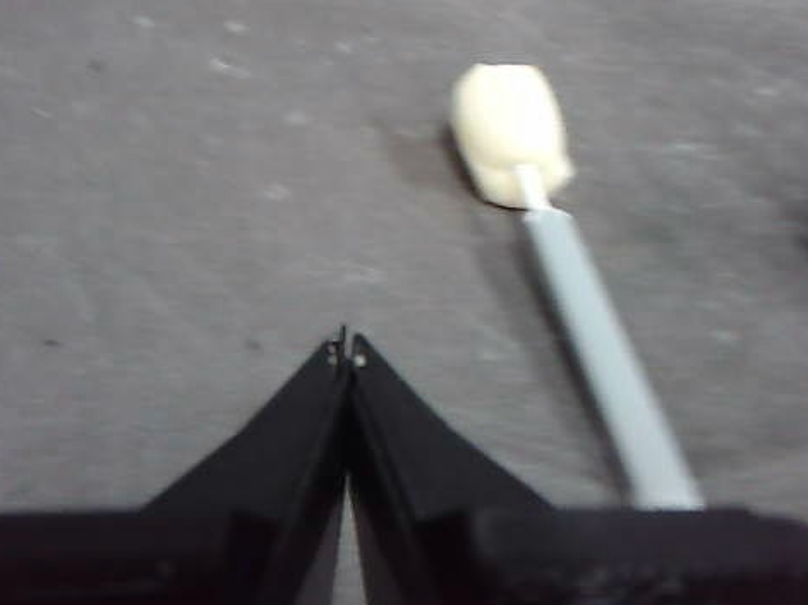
Q1. Robot, how far up or down in your own frame do you need to shift to line up with the handle @ (663, 484)? Measure in cm.
A1. Offset is 10.3 centimeters down.

Q2. What's the remaining forward stroke to the handle @ (663, 484)? Measure in cm.
A2. 9.2 centimeters.

Q3. Looking at the image, how far left or right of the fingertips is the handle @ (663, 484)? Measure in cm.
A3. For the handle @ (663, 484): 10.3 centimeters right.

